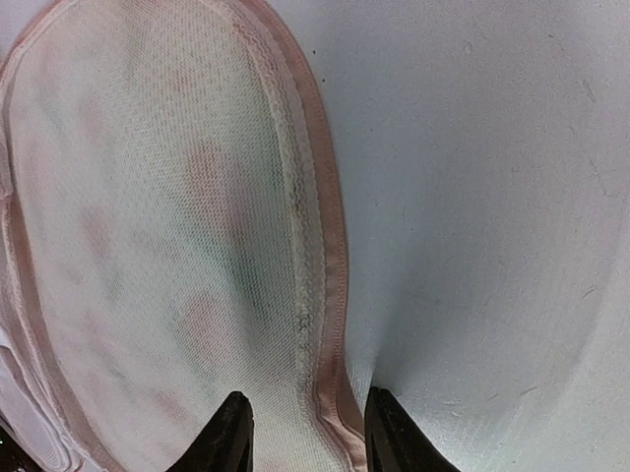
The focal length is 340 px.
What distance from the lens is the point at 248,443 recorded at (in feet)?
0.264

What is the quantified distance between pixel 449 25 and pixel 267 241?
0.232 feet

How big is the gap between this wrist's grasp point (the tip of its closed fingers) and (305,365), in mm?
13

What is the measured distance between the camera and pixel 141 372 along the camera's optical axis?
0.126 metres

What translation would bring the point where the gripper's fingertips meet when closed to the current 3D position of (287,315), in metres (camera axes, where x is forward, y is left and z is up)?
(-0.001, 0.006, 0.029)

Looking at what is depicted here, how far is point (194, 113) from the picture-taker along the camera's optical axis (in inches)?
3.35

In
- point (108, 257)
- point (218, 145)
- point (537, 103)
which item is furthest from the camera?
point (108, 257)

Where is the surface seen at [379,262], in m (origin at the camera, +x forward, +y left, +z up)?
(0.082, -0.018, -0.006)

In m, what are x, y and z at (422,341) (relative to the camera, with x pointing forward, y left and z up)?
(0.084, -0.031, -0.028)

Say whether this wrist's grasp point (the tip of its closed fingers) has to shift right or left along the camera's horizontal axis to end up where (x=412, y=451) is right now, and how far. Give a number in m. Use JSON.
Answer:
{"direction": "right", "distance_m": 0.022}

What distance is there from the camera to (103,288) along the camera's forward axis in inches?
4.67

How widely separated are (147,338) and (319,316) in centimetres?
7.4

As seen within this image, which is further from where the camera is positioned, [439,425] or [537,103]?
[439,425]

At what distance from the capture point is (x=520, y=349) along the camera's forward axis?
76 millimetres

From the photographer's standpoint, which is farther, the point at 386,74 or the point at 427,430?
the point at 427,430

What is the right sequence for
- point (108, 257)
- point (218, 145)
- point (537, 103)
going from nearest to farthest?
point (537, 103), point (218, 145), point (108, 257)

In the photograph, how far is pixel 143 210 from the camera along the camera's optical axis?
0.328ft

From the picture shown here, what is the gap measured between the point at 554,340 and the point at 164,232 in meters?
0.118

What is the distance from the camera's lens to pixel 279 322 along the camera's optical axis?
95mm

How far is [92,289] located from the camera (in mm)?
122

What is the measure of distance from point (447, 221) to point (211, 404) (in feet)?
0.349

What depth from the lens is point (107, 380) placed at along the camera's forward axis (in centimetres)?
14.0

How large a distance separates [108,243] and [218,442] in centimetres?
8.3

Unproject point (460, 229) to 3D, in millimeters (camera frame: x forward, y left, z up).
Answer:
(74, -36, 2)

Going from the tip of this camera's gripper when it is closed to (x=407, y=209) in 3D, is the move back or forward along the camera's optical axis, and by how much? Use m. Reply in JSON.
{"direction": "back", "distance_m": 0.017}

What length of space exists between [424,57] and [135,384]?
164mm
